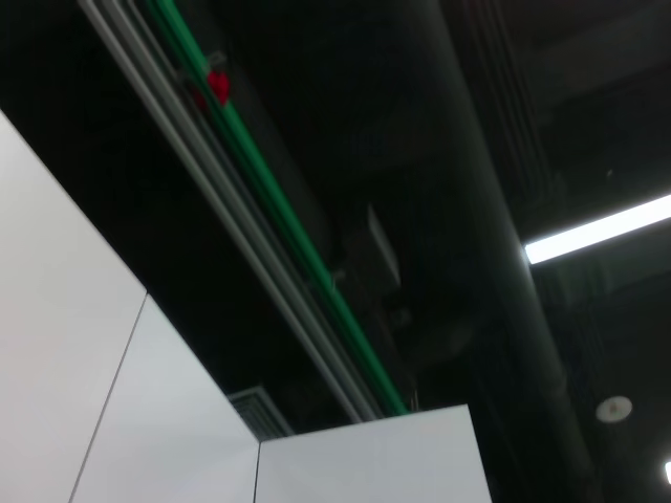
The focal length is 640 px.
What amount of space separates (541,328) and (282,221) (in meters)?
1.757

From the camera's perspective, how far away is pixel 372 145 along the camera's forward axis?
284.4 centimetres

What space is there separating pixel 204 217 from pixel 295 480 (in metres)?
1.781

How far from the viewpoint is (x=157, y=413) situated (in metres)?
0.935

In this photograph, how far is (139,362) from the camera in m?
0.935

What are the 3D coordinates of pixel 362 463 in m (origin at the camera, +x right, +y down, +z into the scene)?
(0.061, 0.378, 1.157)

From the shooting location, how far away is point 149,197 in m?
2.726

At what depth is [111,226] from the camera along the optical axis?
110.53 inches

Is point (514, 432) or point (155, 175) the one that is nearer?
point (155, 175)

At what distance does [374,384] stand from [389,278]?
1.735ft

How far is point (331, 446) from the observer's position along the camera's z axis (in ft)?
3.955

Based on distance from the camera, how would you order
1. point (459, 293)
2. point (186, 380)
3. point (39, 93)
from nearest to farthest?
point (186, 380) < point (39, 93) < point (459, 293)

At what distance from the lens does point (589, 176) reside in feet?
10.329

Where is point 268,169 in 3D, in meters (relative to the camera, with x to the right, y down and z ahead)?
(-0.232, -0.332, 2.488)

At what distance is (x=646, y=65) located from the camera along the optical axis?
2788 millimetres

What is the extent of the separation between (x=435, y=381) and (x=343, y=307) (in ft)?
3.828

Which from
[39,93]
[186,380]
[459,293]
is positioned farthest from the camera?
[459,293]

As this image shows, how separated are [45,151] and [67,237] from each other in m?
1.942

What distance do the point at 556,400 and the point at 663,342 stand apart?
0.709 m

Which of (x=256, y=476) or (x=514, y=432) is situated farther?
(x=514, y=432)

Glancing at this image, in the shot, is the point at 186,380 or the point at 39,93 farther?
the point at 39,93

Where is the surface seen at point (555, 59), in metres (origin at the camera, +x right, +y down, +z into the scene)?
(0.982, -0.847, 2.794)

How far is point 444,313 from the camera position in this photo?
343.2 centimetres
